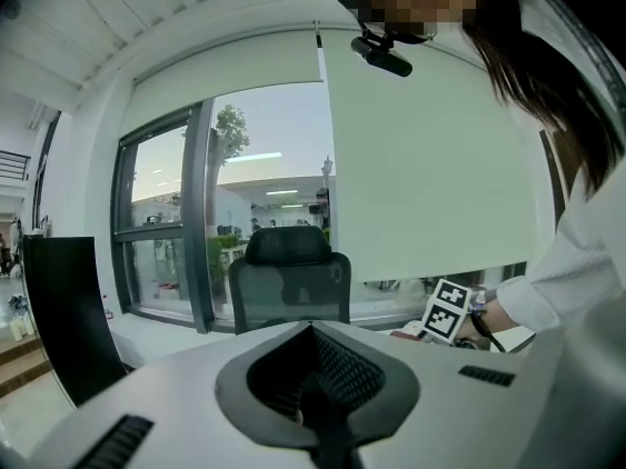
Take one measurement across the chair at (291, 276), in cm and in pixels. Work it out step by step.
Real size ~ 51.7 cm
Opposite edges: (230, 283), (350, 271)
Apparent size = sqrt((350 - 230)**2 + (283 - 271)**2) = 121 px
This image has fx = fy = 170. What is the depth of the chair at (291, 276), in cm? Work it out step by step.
Depth = focal length * real size / apparent size = 170 * 51.7 / 121 = 72.6 cm
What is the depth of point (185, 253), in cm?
90.9
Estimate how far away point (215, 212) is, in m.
0.997
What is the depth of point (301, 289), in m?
0.669
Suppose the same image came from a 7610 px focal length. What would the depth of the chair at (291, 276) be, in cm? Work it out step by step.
Depth = focal length * real size / apparent size = 7610 * 51.7 / 121 = 3251.5 cm
